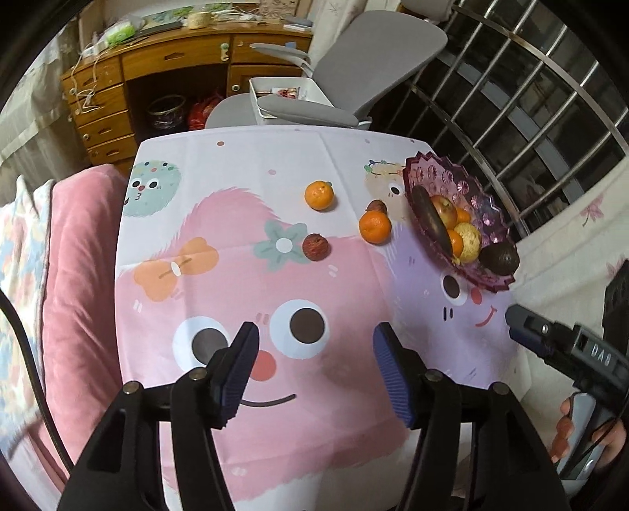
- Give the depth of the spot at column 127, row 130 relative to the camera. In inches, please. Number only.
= 31.3
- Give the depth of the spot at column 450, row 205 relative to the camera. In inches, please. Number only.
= 13.2
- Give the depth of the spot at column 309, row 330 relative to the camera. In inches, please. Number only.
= 10.6
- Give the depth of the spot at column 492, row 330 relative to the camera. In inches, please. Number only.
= 13.4
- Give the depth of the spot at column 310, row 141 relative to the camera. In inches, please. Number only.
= 16.1
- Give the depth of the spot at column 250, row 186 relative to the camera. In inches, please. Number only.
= 13.1
